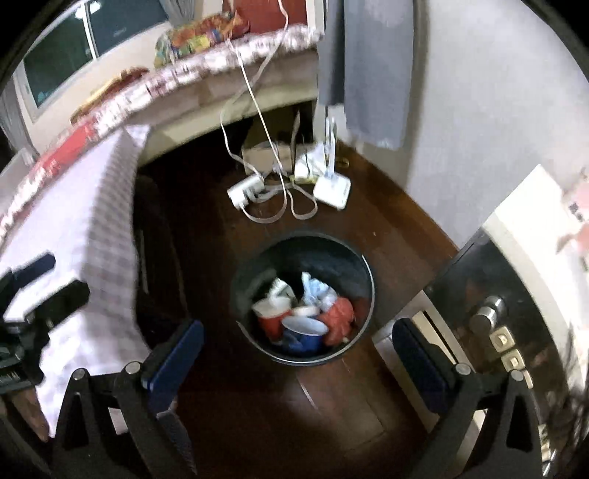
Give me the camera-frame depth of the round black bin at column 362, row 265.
38 cm
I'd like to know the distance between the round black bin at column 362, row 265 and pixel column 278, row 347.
21 cm
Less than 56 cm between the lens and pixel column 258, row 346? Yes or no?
yes
